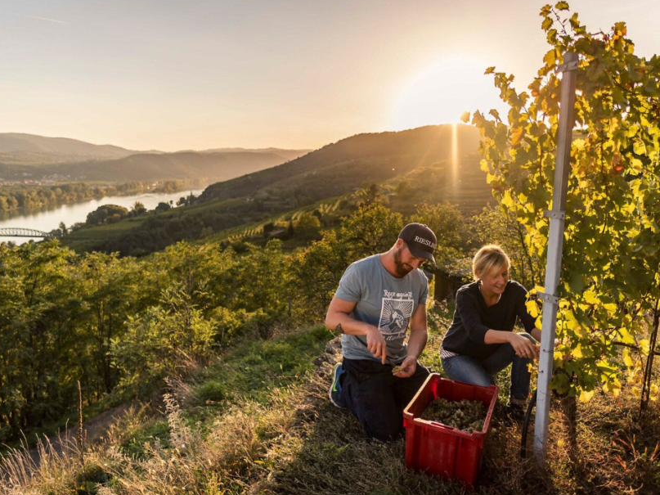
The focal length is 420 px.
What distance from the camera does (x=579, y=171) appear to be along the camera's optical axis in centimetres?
304

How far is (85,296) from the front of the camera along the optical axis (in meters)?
24.5

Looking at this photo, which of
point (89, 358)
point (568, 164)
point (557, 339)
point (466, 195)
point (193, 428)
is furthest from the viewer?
point (466, 195)

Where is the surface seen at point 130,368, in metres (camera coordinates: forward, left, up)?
(13.15, 6.09, -3.71)

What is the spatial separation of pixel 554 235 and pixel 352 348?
2.23 m

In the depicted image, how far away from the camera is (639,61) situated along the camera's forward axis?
2.39 meters

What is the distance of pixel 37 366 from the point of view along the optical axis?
73.6 feet

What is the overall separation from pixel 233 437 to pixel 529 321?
321 centimetres

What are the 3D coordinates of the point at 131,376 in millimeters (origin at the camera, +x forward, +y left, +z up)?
(12462, 5745, -3752)

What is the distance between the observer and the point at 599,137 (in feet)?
9.37

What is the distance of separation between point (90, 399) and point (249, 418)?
25.1m

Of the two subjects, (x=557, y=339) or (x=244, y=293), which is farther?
(x=244, y=293)

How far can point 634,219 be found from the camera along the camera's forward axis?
3.11 meters

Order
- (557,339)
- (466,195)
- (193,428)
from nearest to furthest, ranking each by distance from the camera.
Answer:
(557,339), (193,428), (466,195)

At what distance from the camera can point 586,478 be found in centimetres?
304

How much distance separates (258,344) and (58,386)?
1740 cm

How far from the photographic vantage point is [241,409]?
233 inches

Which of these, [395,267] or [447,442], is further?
[395,267]

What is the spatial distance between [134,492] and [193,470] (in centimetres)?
51

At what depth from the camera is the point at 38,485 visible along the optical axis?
475 cm

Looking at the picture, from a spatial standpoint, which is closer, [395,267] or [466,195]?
[395,267]

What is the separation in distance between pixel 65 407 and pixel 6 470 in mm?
21835

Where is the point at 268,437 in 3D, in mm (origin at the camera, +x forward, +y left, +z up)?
(4495, 644, -2011)
